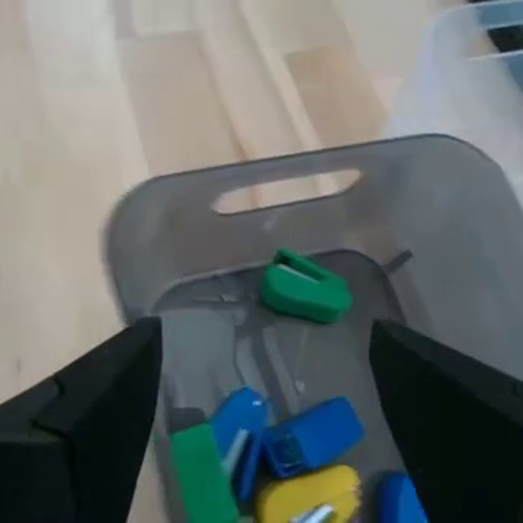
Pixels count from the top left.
Prompt: Is the target, the grey bin @ x=403, y=173, left or right of where the fingers are?
Response: Right.

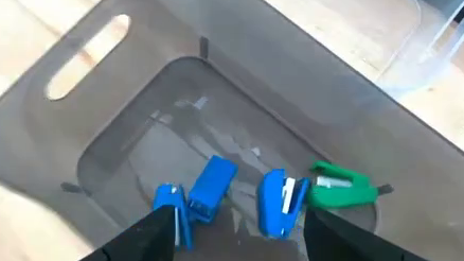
Prompt: Is the target, the grey bin @ x=45, y=91, left or right of where the fingers are?
Response: Left.

